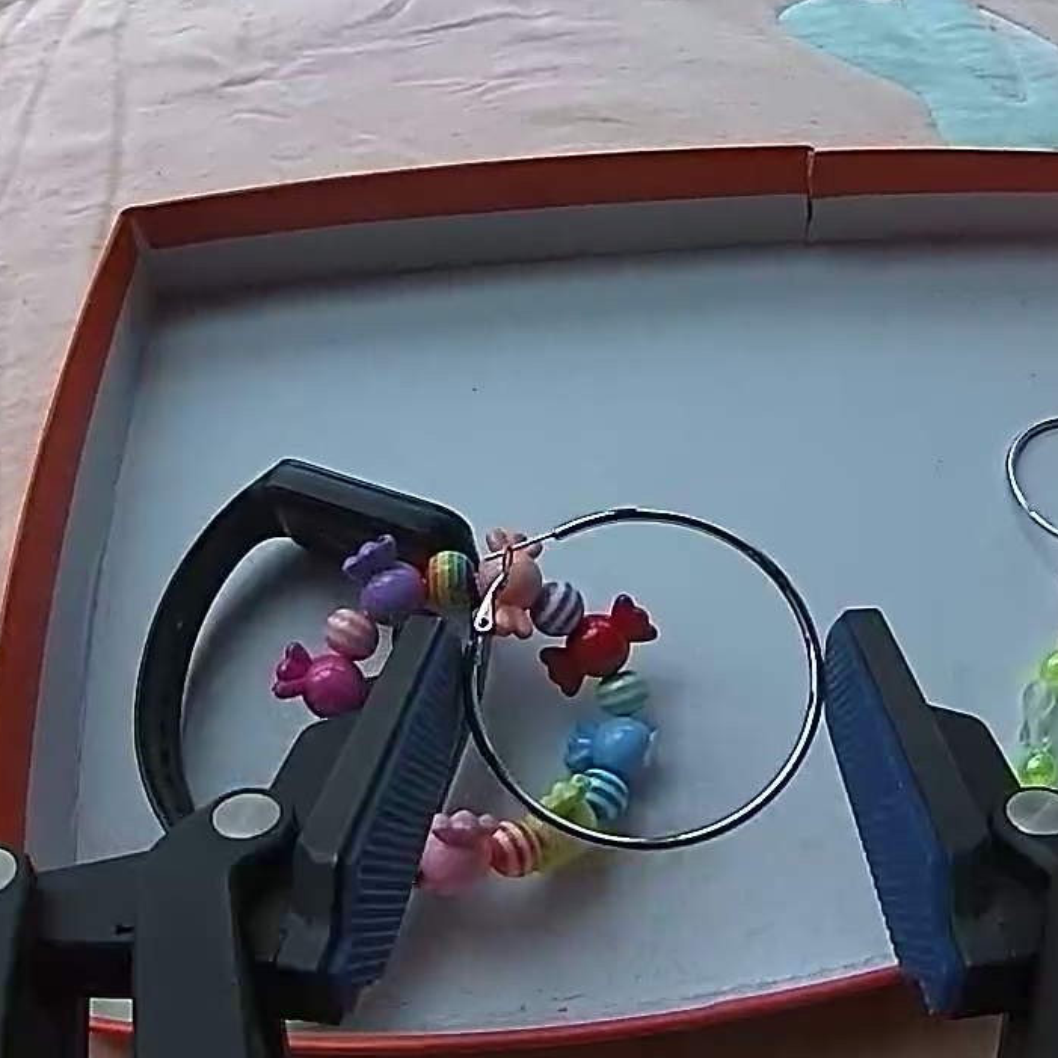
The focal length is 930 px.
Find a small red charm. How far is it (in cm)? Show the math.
Pixel: (604, 640)
Edges: (554, 683), (643, 610)
Size in the image = sqrt((643 - 554)**2 + (683 - 610)**2) = 115 px
Real size ~ 2.1 cm
Distance = focal length * real size / size in the image = 930 * 2.1 / 115 = 17.0 cm
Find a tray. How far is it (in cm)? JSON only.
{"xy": [805, 347], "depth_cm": 23.1}
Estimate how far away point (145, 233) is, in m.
0.216
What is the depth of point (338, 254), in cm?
23.3
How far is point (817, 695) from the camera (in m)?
0.172
